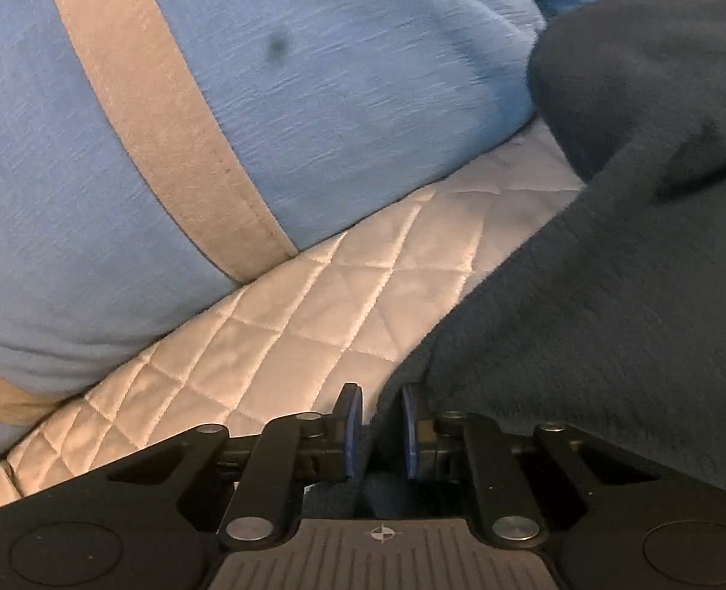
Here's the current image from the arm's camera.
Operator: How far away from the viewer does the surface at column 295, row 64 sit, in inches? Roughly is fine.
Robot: Approximately 7 in.
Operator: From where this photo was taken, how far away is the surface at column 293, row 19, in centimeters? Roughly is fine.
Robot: 18 cm or so.
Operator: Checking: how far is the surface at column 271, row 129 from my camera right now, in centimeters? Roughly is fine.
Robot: That's 20 cm.
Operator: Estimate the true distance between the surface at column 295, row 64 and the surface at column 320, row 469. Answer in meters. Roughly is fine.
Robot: Roughly 0.17 m in a straight line.
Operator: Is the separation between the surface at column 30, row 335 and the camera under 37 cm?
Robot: yes
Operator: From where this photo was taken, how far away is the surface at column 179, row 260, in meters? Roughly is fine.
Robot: The depth is 0.23 m.
